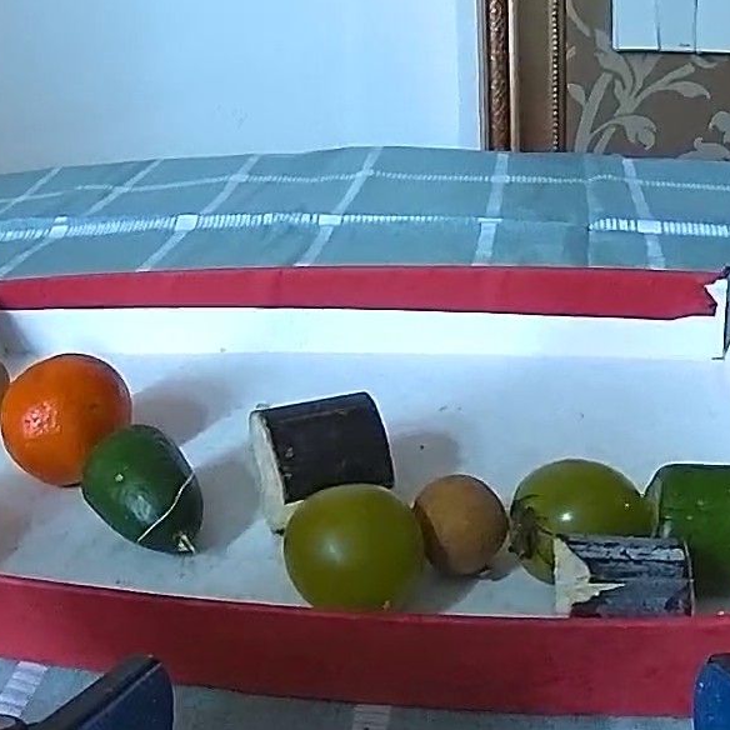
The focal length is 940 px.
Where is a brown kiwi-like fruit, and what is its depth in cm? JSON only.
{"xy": [460, 518], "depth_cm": 23.7}
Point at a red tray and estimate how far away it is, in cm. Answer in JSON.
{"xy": [571, 349], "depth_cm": 35.3}
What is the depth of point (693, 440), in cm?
30.3
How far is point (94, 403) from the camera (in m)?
0.28
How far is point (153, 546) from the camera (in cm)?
25.7
